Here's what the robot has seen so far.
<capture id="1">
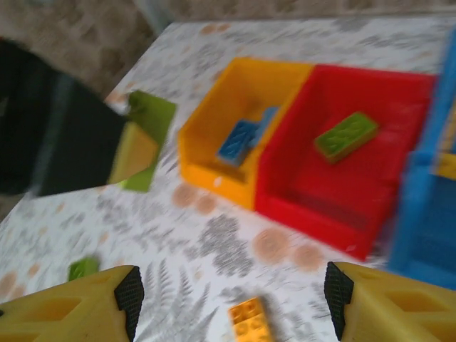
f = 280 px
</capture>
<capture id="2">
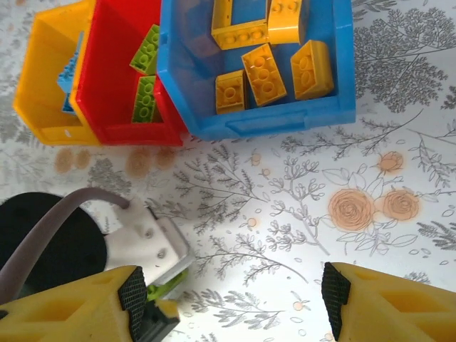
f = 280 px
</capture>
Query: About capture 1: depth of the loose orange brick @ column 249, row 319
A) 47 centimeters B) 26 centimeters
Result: B)
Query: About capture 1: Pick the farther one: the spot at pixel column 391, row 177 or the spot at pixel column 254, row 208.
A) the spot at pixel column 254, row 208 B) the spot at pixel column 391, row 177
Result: A)
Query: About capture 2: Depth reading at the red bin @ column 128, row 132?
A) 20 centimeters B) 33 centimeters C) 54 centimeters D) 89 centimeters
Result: B)
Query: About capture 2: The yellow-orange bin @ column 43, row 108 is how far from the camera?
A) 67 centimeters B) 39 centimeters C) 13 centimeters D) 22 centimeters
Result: B)
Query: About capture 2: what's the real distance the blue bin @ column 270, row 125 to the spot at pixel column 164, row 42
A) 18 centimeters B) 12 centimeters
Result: B)
